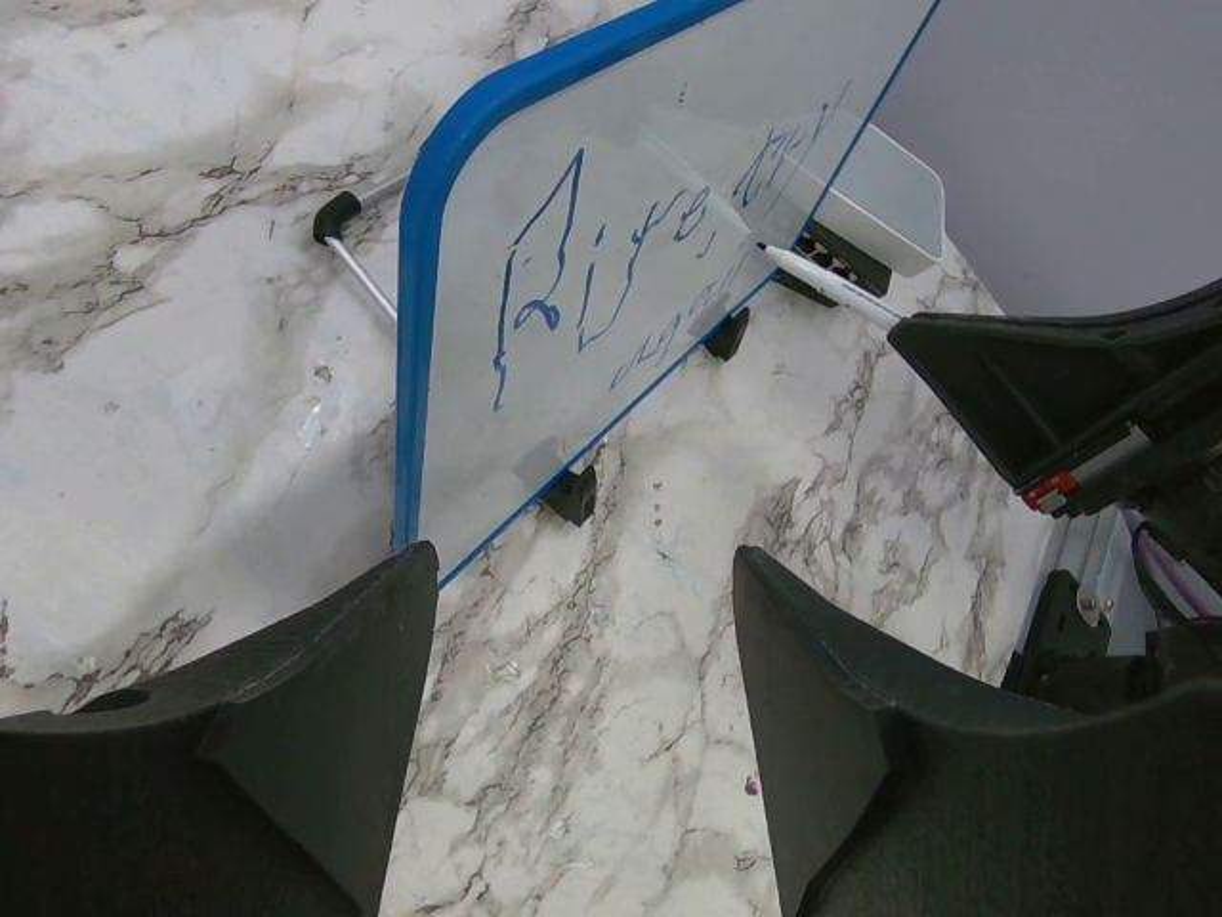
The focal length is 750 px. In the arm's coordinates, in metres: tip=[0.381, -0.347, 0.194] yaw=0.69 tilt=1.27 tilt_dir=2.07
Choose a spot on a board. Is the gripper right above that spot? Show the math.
Board: at (592, 199)
Spot straight below the gripper: (371, 648)
Offset right in the picture ≈ -0.003 m
Offset up in the picture ≈ 0.081 m
Picture right, in the arm's axes = (cos(yaw), sin(yaw)) = (cos(0.69), sin(0.69)) = (0.771, 0.637)
Picture up, in the arm's axes = (-sin(yaw), cos(yaw)) = (-0.637, 0.771)
Move = offset right × picture right + offset up × picture up = -0.003 × (0.771, 0.637) + 0.081 × (-0.637, 0.771) = (-0.054, 0.061) m
Goal = tip + move = (0.381, -0.347) + (-0.054, 0.061) = (0.327, -0.286) m
Length of the move = √((-0.054)² + 0.061²) = 0.081 m
Lined up (within 0.02 m)? 0.081 ≥ 0.02, so no
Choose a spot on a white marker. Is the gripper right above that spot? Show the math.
White marker: at (791, 262)
Spot straight below the gripper: (371, 648)
Offset right in the picture ≈ 0.144 m
Offset up in the picture ≈ 0.168 m
Picture right, in the arm's axes = (cos(yaw), sin(yaw)) = (cos(0.69), sin(0.69)) = (0.771, 0.637)
Picture up, in the arm's axes = (-sin(yaw), cos(yaw)) = (-0.637, 0.771)
Move = offset right × picture right + offset up × picture up = 0.144 × (0.771, 0.637) + 0.168 × (-0.637, 0.771) = (0.004, 0.221) m
Goal = tip + move = (0.381, -0.347) + (0.004, 0.221) = (0.385, -0.126) m
Length of the move = √(0.004² + 0.221²) = 0.221 m
Lined up (within 0.02 m)? 0.221 ≥ 0.02, so no
